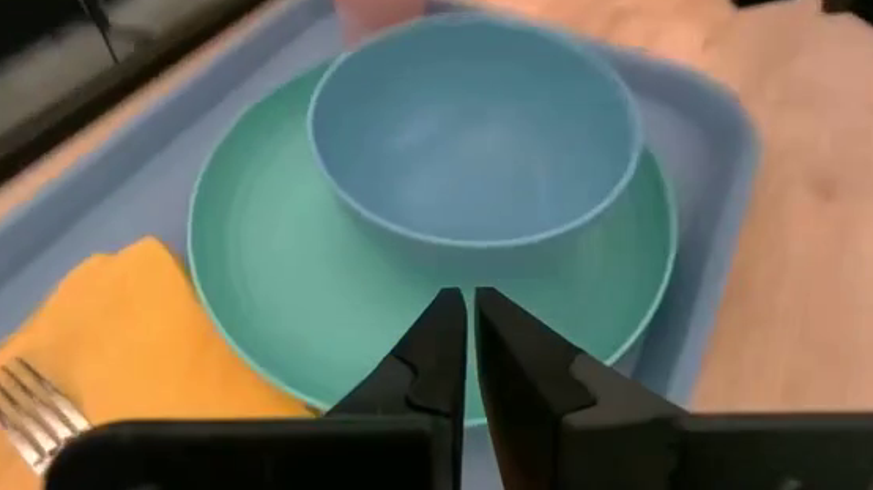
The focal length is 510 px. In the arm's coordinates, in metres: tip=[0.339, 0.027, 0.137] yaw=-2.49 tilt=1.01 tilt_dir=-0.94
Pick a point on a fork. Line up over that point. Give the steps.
Fork: at (21, 402)
Going straight down, the gripper lands at: (433, 455)
Gap right in the picture ≈ -0.181 m
Gap up in the picture ≈ 0.018 m
Picture right, in the arm's axes = (cos(yaw), sin(yaw)) = (cos(-2.49), sin(-2.49)) = (-0.795, -0.606)
Picture up, in the arm's axes = (-sin(yaw), cos(yaw)) = (0.606, -0.795)
Move = gap right × picture right + gap up × picture up = -0.181 × (-0.795, -0.606) + 0.018 × (0.606, -0.795) = (0.155, 0.095) m
Target = tip + move = (0.339, 0.027) + (0.155, 0.095) = (0.494, 0.122) m
Distance to move = √(0.155² + 0.095²) = 0.182 m
Lined up to begin with (within 0.02 m)? 0.182 ≥ 0.02, so no
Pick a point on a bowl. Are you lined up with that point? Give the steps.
Bowl: at (475, 131)
Going straight down, the gripper lands at: (433, 455)
Gap right in the picture ≈ 0.027 m
Gap up in the picture ≈ 0.171 m
Picture right, in the arm's axes = (cos(yaw), sin(yaw)) = (cos(-2.49), sin(-2.49)) = (-0.795, -0.606)
Picture up, in the arm's axes = (-sin(yaw), cos(yaw)) = (0.606, -0.795)
Move = gap right × picture right + gap up × picture up = 0.027 × (-0.795, -0.606) + 0.171 × (0.606, -0.795) = (0.082, -0.152) m
Target = tip + move = (0.339, 0.027) + (0.082, -0.152) = (0.421, -0.125) m
Distance to move = √(0.082² + (-0.152)²) = 0.173 m
Lined up (within 0.02 m)? 0.173 ≥ 0.02, so no
